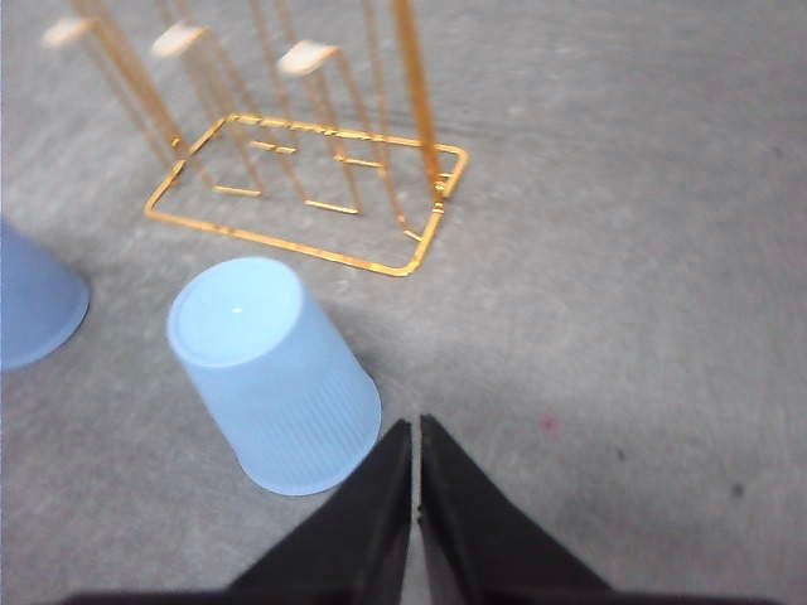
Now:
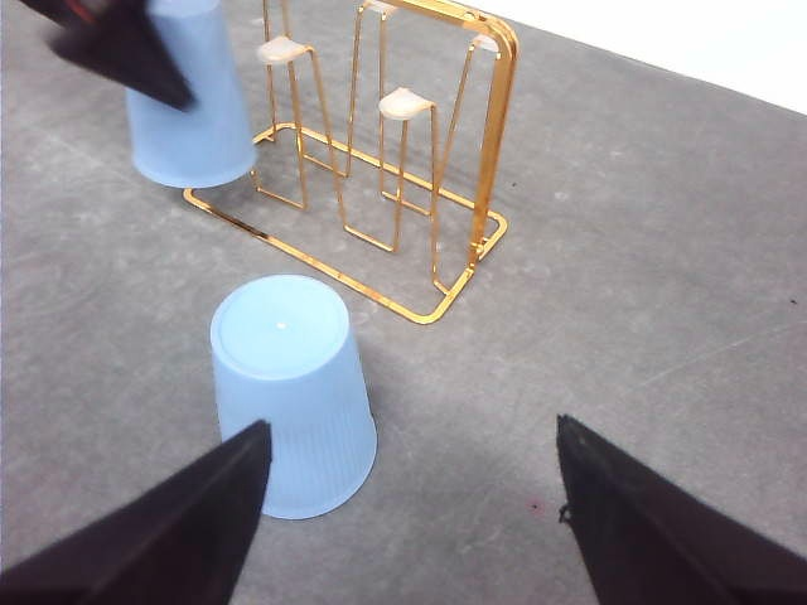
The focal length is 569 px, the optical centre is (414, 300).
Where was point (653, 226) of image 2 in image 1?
[619, 116]
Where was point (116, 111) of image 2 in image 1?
[63, 152]
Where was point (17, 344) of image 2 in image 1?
[21, 395]
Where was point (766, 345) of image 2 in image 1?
[757, 206]
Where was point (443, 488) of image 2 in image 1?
[453, 428]
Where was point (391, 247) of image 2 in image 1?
[355, 209]
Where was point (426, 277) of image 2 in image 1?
[397, 229]
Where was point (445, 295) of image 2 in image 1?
[419, 241]
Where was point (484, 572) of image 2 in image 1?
[509, 498]
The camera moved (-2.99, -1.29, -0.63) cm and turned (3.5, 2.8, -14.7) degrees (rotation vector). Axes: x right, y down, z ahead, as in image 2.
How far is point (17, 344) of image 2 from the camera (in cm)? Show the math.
In image 1: (21, 395)
Lens distortion: small
With the camera's turn undone = (21, 395) rotated by (-3.5, -2.8, 14.7) degrees = (-41, 323)
Parallax in x = -41 - 17 = -58 px
Pixels from centre = -41 - 414 = -455 px
Depth = (focal length * move right - pixels from centre * move ahead) / parallax = (569 * (-2.99) - (-455) * (-0.63)) / (-58) = (-1701.31 - 286.65) / (-58) = -1987.96 / (-58) = 34.3 cm
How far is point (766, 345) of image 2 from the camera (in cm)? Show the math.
In image 1: (757, 206)
Lens distortion: small
With the camera's turn undone = (757, 206) rotated by (-3.5, -2.8, 14.7) degrees = (727, 327)
Parallax in x = 727 - 766 = -39 px
Pixels from centre = 727 - 414 = 313 px
Depth = (focal length * move right - pixels from centre * move ahead) / parallax = (569 * (-2.99) - 313 * (-0.63)) / (-39) = (-1701.31 - (-197.19)) / (-39) = -1504.12 / (-39) = 38.6 cm
